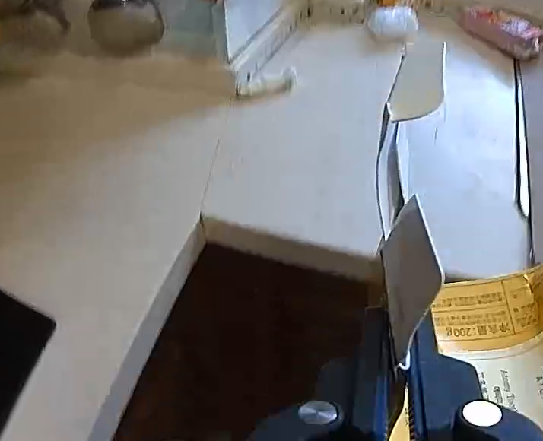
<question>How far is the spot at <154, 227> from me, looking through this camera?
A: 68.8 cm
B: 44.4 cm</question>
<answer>B: 44.4 cm</answer>
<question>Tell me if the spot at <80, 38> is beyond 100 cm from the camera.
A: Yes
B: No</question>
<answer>B: No</answer>
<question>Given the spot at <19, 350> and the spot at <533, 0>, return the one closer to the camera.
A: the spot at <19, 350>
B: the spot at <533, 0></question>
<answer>A: the spot at <19, 350></answer>
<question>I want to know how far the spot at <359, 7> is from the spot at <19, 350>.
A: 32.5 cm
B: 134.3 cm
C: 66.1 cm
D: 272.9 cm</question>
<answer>C: 66.1 cm</answer>
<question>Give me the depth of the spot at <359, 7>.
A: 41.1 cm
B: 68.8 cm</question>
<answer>B: 68.8 cm</answer>
